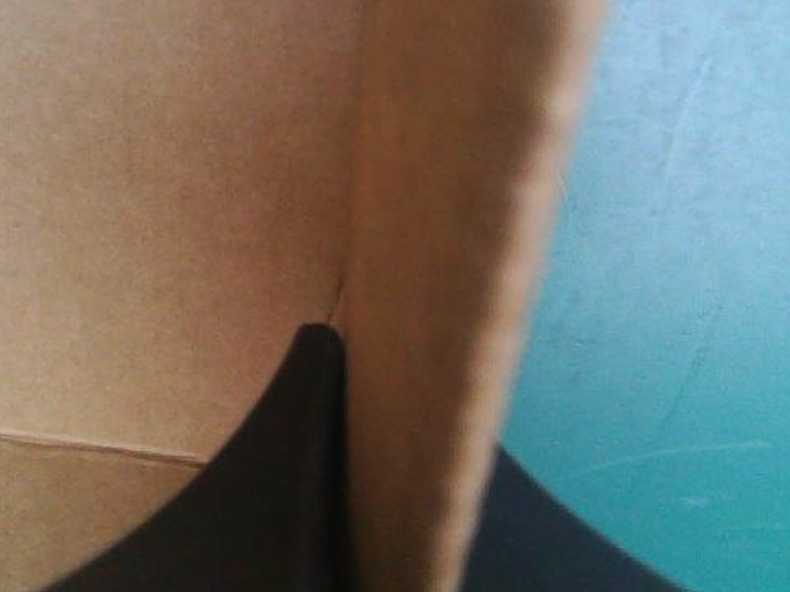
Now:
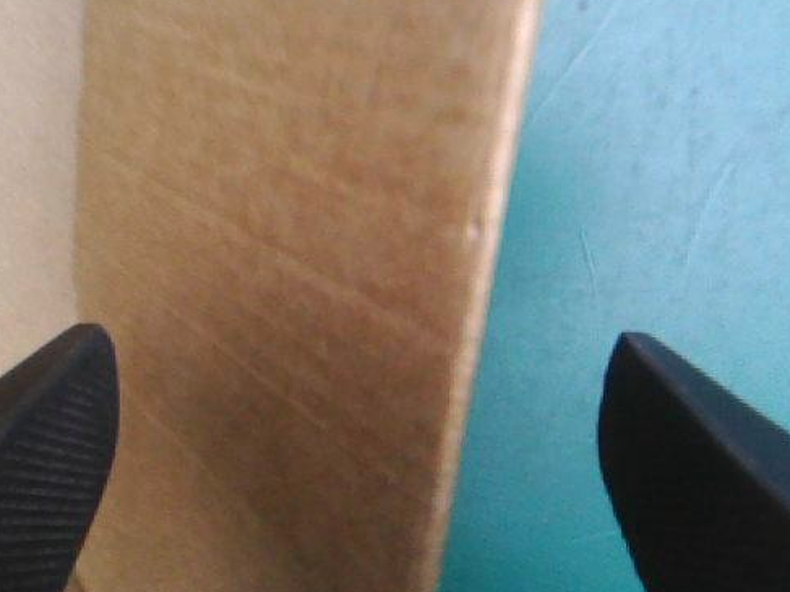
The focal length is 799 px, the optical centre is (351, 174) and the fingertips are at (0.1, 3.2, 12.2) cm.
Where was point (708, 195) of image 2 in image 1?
[685, 96]
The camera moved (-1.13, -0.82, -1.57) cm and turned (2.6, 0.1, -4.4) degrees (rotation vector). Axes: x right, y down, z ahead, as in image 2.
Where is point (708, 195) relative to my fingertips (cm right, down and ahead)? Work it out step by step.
Match in image 1: (685, 96)
Lens distortion: small
Corrected for the turn = (685, 96) rotated by (-2.6, -0.1, 4.4) degrees = (686, 158)
Parallax in y = 158 - 195 = -37 px
Pixels from centre = 158 - 174 = -16 px
Depth = (focal length × move down - pixels from centre × move ahead) / parallax = (799 × (-0.82) - (-16) × (-1.57)) / (-37) = (-655.18 - 25.12) / (-37) = -680.3 / (-37) = 18.4 cm
Right of the camera = (x - centre x) × depth / focal length = (708 - 351) × 18.4 / 799 = 8.2 cm
Down from the camera = (y - centre y) × depth / focal length = (195 - 174) × 18.4 / 799 = 0.5 cm
From the fingertips = (right, down, depth) - fingertips = (8.2, 0.5, 18.4) - (0.1, 3.2, 12.2) = (8.1, -2.7, 6.2) cm
Is that point where the fingertips would close? no
